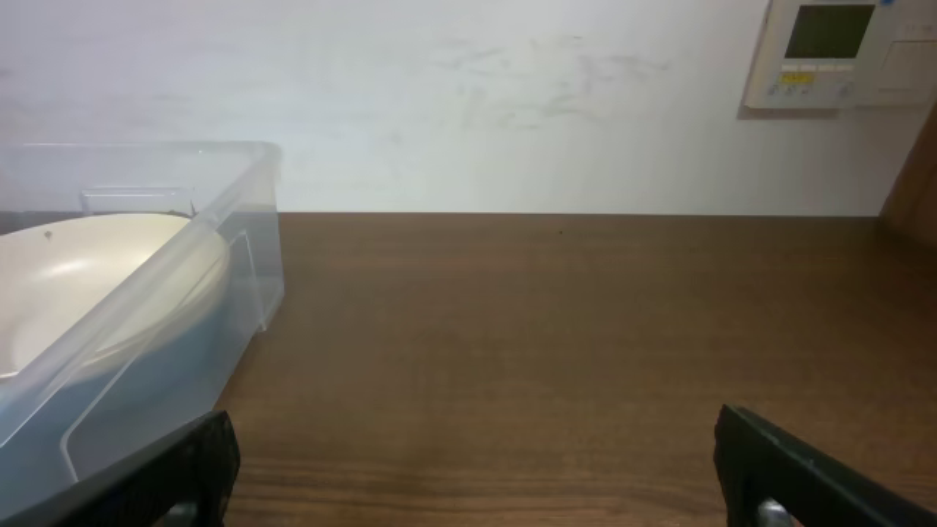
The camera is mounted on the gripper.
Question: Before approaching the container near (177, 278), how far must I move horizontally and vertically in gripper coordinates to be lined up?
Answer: Go 0.16 metres to the left and 0.04 metres down.

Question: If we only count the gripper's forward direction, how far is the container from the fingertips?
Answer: 0.16 metres.

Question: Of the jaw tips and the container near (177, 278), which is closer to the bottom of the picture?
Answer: The jaw tips are closer to the bottom edge than the container near (177, 278).

